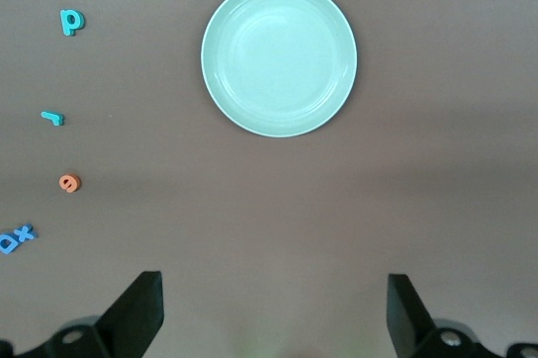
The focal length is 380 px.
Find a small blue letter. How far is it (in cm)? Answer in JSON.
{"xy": [71, 18], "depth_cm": 49.4}
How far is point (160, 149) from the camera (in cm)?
54.8
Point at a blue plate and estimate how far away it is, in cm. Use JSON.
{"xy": [278, 51], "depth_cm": 50.5}
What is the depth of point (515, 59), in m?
0.511
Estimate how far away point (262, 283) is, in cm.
61.3
